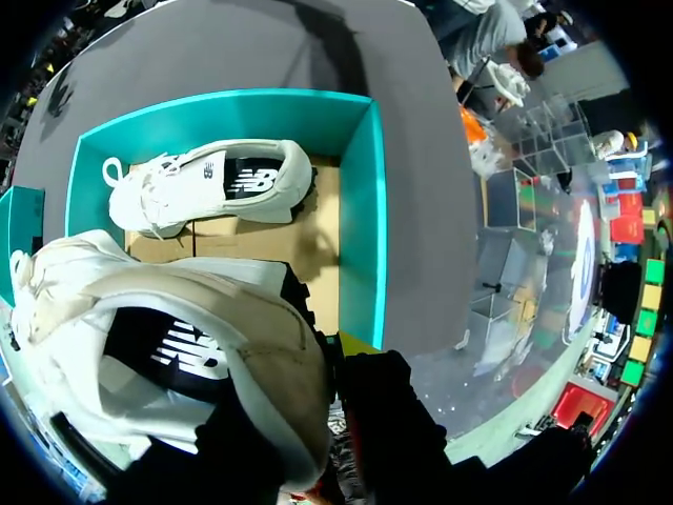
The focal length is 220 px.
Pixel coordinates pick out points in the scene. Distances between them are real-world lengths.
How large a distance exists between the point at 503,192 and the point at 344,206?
58.50 inches

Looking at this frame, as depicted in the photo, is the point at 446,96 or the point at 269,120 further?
the point at 446,96

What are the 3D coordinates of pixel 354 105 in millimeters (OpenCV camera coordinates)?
(25, -143, 183)

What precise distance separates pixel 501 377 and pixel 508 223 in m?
1.71

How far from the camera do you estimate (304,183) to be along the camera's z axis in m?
0.21

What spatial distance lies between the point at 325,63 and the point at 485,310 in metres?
1.83

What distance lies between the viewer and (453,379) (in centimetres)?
138.6

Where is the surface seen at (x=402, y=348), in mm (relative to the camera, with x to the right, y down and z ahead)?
(131, 174, 357)

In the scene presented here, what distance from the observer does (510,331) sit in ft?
3.68

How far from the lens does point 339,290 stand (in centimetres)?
32.1

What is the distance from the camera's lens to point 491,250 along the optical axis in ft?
4.54

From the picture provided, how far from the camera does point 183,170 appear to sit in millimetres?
188

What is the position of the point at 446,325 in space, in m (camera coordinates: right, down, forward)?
(0.229, 0.144, 0.375)

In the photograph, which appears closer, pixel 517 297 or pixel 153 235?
pixel 153 235

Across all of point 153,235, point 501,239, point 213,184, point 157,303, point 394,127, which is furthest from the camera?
point 501,239

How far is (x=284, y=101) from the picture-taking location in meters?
0.17

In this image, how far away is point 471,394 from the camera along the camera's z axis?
1.47m

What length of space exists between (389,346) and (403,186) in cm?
27.0

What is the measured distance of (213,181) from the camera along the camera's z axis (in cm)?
18.7

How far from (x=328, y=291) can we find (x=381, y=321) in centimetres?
13.4

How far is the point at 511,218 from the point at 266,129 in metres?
1.54

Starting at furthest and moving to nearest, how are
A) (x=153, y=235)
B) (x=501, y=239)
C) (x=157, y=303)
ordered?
(x=501, y=239), (x=153, y=235), (x=157, y=303)

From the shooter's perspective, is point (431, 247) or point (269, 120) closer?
point (269, 120)
